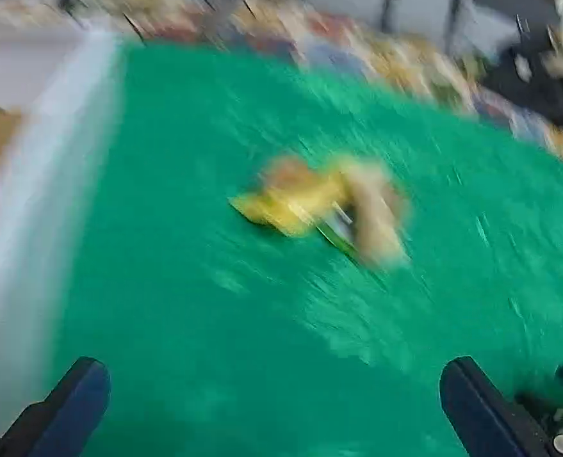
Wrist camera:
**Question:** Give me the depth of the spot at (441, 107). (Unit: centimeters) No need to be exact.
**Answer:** 67

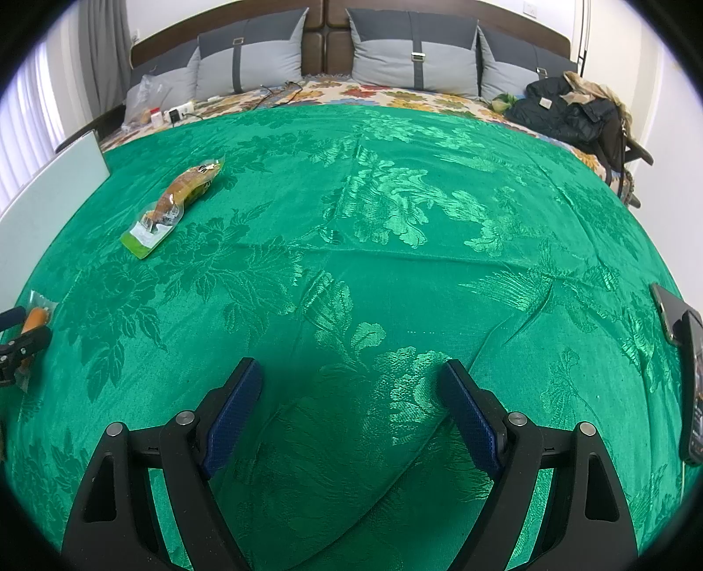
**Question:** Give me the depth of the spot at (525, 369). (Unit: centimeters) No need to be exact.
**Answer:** 12

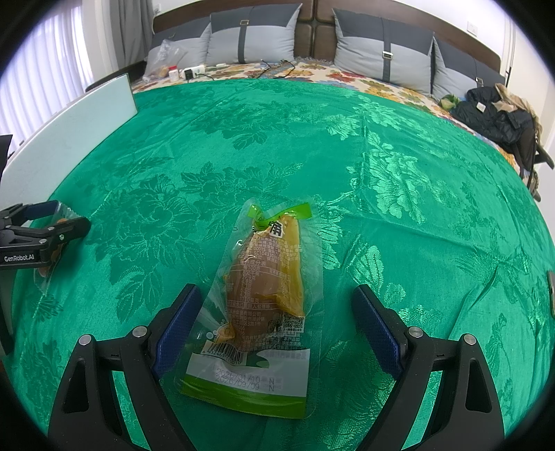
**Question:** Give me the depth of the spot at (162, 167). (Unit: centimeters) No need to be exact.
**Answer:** 20

